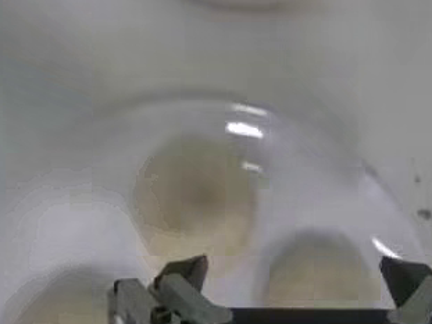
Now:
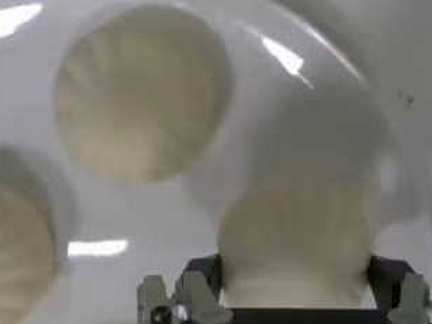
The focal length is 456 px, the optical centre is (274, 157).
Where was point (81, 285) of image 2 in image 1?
out of view
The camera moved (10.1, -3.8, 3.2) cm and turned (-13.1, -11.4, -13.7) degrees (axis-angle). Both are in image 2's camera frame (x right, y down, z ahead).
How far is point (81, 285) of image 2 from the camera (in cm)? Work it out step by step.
In image 1: out of view, so can't triangulate
Depth: about 26.8 cm
